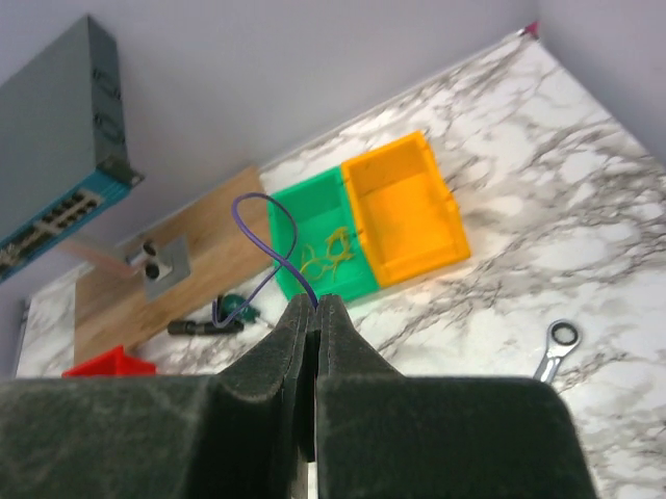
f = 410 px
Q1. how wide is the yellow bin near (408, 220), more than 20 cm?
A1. no

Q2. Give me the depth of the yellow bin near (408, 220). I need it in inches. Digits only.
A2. 23

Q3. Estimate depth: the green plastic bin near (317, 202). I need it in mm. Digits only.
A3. 627

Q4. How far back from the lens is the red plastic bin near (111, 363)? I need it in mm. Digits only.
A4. 606

